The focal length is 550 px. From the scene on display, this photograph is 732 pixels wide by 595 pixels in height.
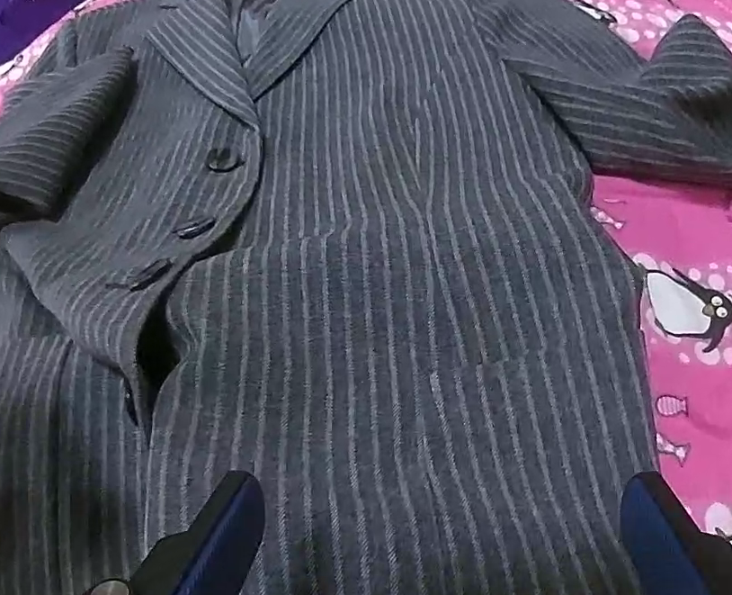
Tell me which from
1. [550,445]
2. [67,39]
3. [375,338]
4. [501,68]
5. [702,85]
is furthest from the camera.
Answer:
[67,39]

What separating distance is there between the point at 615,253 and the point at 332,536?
0.15 m

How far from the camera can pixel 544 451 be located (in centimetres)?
17.5

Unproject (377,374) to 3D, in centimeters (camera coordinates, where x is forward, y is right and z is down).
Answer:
(19.9, 0.4, 2.7)

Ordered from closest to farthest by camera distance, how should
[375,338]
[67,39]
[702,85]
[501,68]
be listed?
[375,338], [702,85], [501,68], [67,39]

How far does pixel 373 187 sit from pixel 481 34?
15.0 centimetres

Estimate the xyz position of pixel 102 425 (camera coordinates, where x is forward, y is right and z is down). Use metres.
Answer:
(0.201, -0.107, 0.049)

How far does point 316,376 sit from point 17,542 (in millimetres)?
139

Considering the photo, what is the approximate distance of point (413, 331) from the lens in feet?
0.67

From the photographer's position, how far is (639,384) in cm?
18.0

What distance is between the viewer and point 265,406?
0.19 metres

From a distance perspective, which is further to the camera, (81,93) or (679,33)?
(81,93)

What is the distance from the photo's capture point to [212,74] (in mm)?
371

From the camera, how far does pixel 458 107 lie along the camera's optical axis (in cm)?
32.2

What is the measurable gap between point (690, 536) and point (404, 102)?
308 millimetres

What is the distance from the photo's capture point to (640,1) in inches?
15.05

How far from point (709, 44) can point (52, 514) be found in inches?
15.96

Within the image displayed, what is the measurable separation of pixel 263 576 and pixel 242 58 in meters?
0.36

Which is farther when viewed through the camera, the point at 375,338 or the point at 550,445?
the point at 375,338

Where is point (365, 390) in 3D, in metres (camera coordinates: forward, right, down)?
(0.195, 0.000, 0.033)

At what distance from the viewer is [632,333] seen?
0.624 ft

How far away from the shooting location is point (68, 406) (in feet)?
0.67

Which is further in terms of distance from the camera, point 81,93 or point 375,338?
point 81,93
